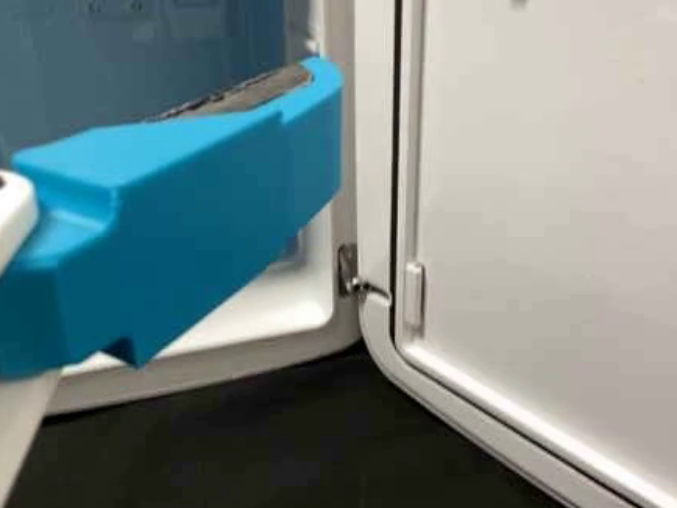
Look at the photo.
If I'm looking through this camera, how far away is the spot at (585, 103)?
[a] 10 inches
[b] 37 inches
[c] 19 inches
[a]
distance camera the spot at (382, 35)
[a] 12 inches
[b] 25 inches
[a]
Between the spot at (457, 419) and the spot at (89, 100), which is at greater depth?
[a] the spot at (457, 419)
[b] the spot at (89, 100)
[b]
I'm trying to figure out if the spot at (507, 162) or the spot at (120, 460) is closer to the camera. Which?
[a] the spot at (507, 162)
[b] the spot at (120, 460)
[a]
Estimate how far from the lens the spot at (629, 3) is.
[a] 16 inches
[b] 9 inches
[b]
